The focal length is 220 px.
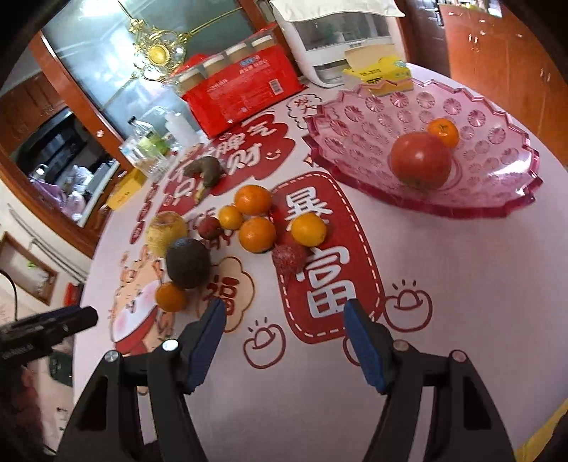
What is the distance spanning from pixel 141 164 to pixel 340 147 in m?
0.562

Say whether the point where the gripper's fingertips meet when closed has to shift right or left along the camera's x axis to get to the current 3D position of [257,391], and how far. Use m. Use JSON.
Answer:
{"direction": "left", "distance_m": 0.025}

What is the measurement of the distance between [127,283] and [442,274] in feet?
1.548

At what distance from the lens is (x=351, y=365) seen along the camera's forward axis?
0.485 ft

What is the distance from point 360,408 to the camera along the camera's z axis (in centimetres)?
12.5

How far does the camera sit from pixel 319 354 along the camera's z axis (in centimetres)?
16.2

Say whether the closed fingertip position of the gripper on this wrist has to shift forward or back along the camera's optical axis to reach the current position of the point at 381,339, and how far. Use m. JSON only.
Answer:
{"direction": "back", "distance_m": 0.054}

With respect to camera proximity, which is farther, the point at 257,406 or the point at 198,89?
the point at 198,89

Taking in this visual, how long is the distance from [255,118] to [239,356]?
1.690 feet

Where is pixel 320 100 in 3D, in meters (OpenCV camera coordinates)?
(0.080, -0.322, 0.404)

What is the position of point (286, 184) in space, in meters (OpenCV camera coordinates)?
(0.002, -0.082, 0.286)

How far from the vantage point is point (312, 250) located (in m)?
0.218

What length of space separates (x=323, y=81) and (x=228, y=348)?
56.8cm

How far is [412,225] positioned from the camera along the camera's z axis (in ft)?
0.615

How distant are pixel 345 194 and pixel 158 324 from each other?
0.969 ft

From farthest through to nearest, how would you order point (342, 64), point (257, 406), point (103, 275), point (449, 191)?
point (103, 275) > point (342, 64) > point (449, 191) > point (257, 406)

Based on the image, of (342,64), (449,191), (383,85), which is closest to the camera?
(449,191)

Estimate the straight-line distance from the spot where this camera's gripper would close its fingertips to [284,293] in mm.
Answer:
77

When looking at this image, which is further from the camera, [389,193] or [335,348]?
[335,348]

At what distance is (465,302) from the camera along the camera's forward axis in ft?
0.430

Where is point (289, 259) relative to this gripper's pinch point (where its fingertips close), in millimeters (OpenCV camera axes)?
(3, -24, 67)

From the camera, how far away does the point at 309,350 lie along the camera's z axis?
0.548 feet

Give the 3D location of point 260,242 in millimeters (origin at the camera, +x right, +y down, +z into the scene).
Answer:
(-25, -2, 220)

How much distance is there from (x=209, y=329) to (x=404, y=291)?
0.504 feet

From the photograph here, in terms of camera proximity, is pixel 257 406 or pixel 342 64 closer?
pixel 257 406

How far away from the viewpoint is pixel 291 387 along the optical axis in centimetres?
15.4

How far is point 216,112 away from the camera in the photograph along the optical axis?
1.449 ft
